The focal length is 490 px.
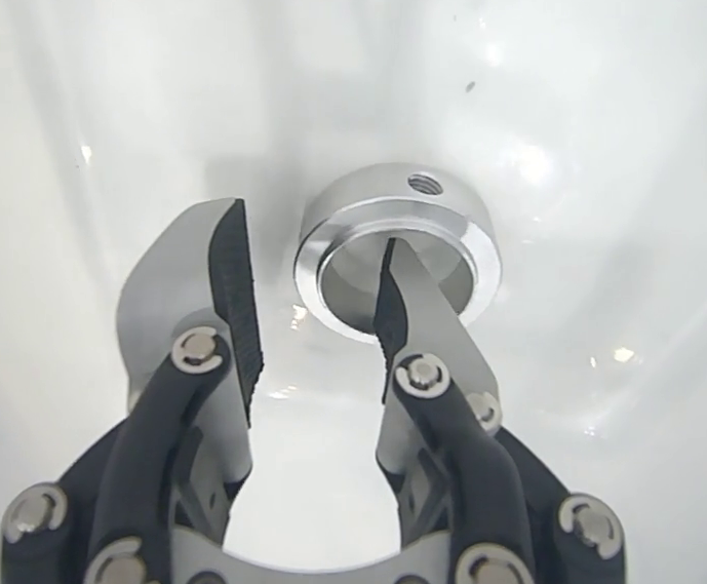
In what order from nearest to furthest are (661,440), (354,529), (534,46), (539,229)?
(534,46), (539,229), (661,440), (354,529)

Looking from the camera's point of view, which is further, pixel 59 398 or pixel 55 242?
pixel 59 398

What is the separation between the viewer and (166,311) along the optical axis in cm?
9.5

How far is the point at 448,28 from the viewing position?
0.09 m

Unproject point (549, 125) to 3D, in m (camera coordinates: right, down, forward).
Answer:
(0.042, -0.036, 0.105)

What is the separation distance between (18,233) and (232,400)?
0.310ft

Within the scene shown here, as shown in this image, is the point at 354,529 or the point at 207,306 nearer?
the point at 207,306

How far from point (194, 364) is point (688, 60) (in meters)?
0.11

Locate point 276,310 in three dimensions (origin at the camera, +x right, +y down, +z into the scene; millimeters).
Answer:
(-24, 6, 150)

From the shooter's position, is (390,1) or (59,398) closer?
(390,1)

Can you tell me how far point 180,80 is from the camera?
0.328ft

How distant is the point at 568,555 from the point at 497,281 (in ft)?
0.21

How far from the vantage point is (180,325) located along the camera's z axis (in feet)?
0.31

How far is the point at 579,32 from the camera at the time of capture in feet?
0.30

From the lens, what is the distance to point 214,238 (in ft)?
0.34

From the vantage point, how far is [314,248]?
0.12 metres

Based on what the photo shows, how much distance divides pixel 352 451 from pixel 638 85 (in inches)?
6.45

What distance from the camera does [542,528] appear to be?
7.9 cm

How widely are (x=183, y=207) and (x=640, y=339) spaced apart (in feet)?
0.45

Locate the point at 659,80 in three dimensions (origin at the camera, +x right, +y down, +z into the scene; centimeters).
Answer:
(6.1, -4.2, 9.8)

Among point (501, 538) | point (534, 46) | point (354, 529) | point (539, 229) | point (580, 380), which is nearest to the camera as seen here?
point (501, 538)

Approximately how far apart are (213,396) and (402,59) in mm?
74

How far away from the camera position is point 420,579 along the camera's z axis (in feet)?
0.21
